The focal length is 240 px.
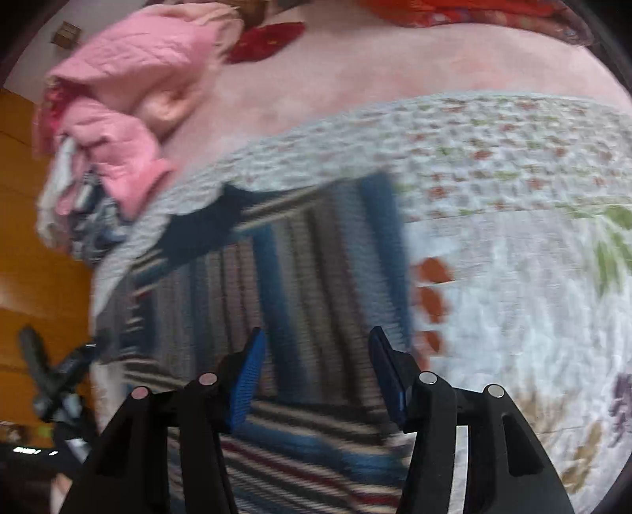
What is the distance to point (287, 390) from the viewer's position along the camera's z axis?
19.2 centimetres

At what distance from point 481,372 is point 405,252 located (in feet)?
0.366

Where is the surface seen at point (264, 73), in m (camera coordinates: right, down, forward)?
(-0.107, -0.410, 0.379)

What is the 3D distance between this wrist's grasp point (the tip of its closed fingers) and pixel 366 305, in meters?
0.062

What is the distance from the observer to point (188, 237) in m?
0.299

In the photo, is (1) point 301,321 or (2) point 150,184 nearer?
(1) point 301,321

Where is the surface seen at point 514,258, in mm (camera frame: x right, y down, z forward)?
(155, -8, 142)

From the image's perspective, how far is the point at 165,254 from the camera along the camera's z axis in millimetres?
320

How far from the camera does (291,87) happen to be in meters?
0.319

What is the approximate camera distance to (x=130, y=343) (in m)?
0.333

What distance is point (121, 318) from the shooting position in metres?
0.362

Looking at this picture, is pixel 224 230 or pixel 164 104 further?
pixel 164 104

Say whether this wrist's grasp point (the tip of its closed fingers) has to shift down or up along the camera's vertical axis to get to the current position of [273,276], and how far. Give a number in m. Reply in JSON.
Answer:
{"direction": "up", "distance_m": 0.030}

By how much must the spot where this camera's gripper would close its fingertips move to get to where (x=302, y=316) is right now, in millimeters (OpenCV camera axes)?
(-12, 3, 70)

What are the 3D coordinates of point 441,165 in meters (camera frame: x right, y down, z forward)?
(0.115, -0.095, 0.185)

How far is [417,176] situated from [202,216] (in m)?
0.263

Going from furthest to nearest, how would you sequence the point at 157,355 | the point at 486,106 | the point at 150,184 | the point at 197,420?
the point at 150,184, the point at 157,355, the point at 486,106, the point at 197,420

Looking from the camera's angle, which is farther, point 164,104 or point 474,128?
point 164,104

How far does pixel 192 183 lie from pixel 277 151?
0.567 ft

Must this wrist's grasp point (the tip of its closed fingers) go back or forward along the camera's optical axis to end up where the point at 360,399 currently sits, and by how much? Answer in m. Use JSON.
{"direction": "forward", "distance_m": 0.034}

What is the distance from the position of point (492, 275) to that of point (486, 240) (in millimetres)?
28

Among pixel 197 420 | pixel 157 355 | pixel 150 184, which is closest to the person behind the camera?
pixel 197 420

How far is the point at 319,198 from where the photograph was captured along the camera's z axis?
0.717 ft

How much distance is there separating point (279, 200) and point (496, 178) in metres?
0.213

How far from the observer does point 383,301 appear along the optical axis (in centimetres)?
17.4

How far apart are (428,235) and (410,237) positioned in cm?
1.5

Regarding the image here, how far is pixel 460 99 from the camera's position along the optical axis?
0.606ft
